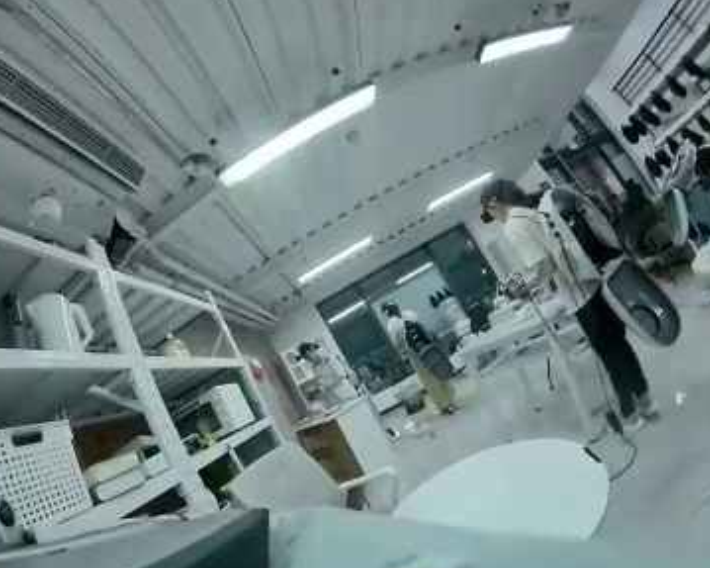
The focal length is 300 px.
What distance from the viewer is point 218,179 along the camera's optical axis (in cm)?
184.2

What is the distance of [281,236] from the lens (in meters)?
3.780

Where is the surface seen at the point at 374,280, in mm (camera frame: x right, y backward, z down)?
(340, -5239, -72)

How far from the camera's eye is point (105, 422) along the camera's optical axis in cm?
106.4

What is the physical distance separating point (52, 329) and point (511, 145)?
5.687 m

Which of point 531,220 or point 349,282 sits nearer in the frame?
point 531,220

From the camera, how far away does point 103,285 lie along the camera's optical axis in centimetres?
87.8

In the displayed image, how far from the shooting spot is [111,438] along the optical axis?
3.574 ft

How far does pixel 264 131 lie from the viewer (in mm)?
2228

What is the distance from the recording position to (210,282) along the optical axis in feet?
9.525

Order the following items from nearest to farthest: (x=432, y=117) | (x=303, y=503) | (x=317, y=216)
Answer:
1. (x=303, y=503)
2. (x=432, y=117)
3. (x=317, y=216)

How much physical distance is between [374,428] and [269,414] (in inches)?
57.93

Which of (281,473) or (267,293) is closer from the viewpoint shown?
(281,473)

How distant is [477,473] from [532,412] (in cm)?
202.3

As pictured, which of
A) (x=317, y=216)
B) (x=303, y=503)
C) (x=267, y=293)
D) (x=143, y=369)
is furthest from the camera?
(x=267, y=293)

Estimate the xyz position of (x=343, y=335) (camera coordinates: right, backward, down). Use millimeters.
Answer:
(-188, -4992, 856)

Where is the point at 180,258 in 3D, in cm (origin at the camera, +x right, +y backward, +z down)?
(-181.1, -285.8, -34.8)

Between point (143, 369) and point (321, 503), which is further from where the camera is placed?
point (321, 503)

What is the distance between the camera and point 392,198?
13.905 ft

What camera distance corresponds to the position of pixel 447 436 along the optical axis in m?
2.673

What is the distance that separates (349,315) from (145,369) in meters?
4.267

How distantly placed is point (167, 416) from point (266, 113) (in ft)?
7.056

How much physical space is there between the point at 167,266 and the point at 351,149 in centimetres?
209.8
